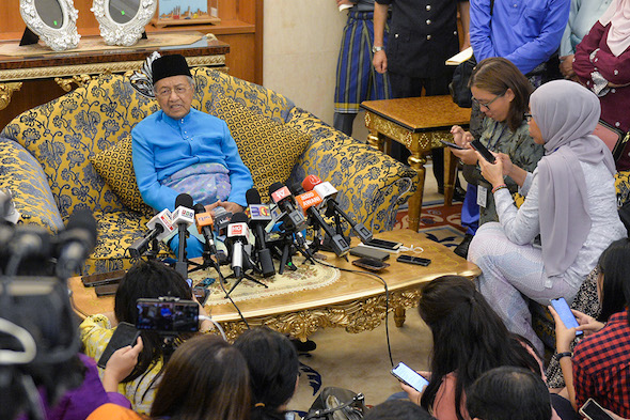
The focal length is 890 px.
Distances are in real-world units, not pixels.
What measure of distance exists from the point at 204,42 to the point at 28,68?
99 cm

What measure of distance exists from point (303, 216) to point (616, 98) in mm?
1786

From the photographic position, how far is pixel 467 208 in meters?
4.65

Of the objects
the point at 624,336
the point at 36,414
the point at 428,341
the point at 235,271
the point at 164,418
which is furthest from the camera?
the point at 428,341

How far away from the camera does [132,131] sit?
3881mm

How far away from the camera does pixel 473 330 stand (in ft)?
7.60

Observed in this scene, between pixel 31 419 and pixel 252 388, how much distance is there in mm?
1112

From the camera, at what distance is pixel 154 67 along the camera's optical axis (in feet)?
12.5

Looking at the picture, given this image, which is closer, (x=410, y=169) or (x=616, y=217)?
(x=616, y=217)

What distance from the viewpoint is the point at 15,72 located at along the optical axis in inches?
177

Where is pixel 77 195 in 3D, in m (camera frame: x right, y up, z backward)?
(-1.07, 0.07, -3.95)

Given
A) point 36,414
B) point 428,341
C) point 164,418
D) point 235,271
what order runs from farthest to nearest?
point 428,341 > point 235,271 > point 164,418 > point 36,414

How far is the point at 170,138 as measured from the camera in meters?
3.87

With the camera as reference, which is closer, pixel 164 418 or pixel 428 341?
pixel 164 418

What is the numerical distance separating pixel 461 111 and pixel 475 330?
2.62m

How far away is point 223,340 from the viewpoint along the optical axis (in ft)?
5.52

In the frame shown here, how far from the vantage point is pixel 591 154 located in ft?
11.0

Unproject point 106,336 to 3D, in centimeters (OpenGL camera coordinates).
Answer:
(-56, -34, -234)

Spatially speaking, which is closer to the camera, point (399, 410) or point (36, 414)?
point (36, 414)

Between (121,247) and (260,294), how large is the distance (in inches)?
30.2

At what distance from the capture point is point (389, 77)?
5552 mm

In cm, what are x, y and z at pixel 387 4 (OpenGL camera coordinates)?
(43, 124, -543)

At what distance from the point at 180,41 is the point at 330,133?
1.19m
